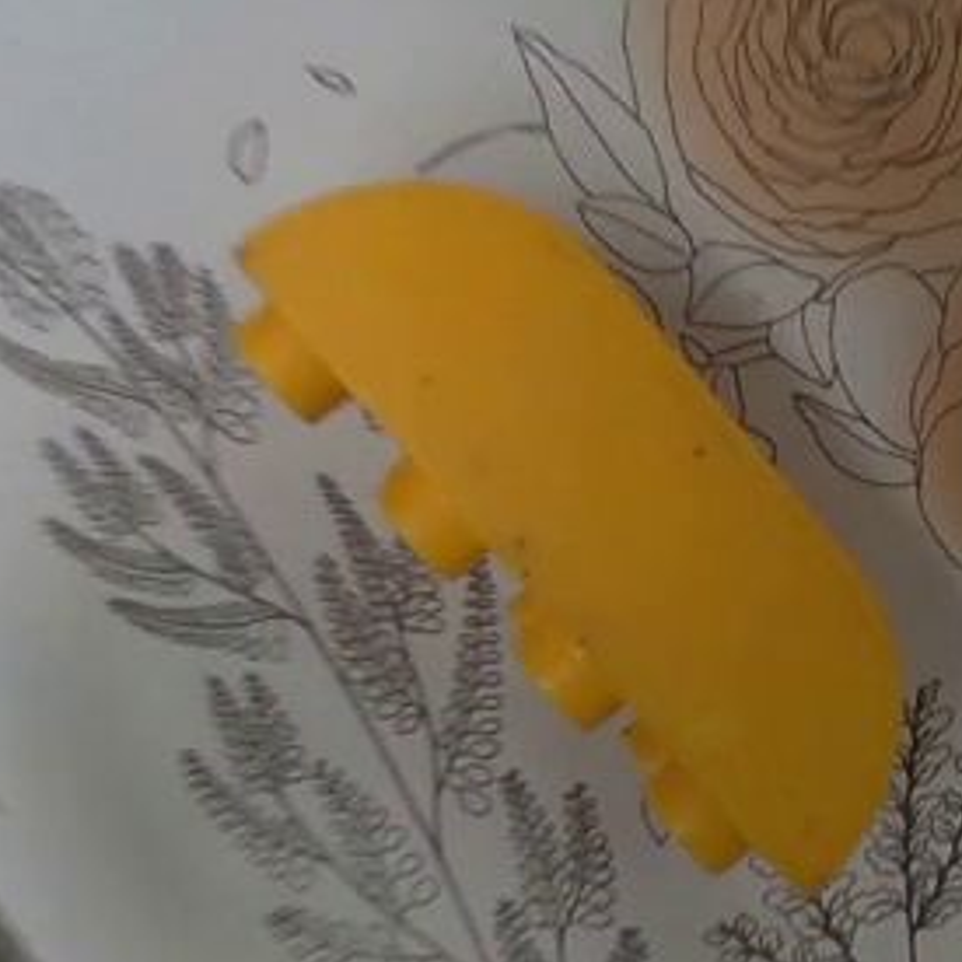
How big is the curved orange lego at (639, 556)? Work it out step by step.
True span ≈ 6.0 cm
Edge pixels: (326, 196), (873, 824)
Span in pixels = √((873 − 326)² + (824 − 196)²) = 833 px
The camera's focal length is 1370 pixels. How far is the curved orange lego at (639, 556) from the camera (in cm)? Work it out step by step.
Distance from the camera = focal length × true span ÷ span in pixels = 1370 × 6.0 ÷ 833 = 9.9 cm
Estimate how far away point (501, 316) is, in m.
0.095
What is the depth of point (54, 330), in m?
0.124
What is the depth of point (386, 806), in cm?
13.4
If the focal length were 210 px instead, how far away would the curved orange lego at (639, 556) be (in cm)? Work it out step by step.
Distance from the camera = focal length × true span ÷ span in pixels = 210 × 6.0 ÷ 833 = 1.5 cm
